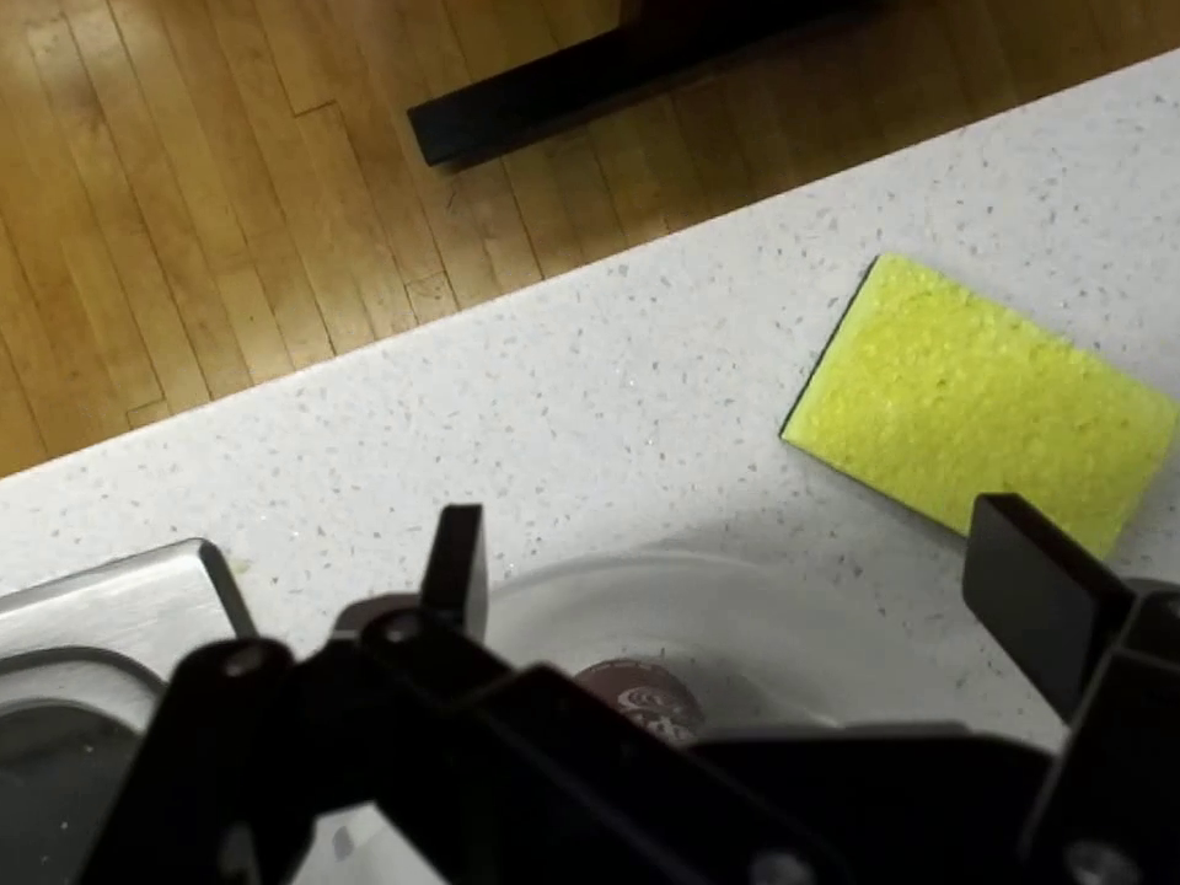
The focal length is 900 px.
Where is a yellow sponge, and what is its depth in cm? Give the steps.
Position in the image: (958, 407)
Opposite edges: (831, 340), (1137, 502)
Size in the image = √((1137 − 831)² + (502 − 340)²) = 346 px
Real size ≈ 11.4 cm
Distance from the camera = focal length × real size / size in the image = 900 × 11.4 / 346 = 29.7 cm
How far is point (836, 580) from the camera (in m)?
0.319
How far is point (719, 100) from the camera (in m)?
1.134
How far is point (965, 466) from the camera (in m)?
0.298
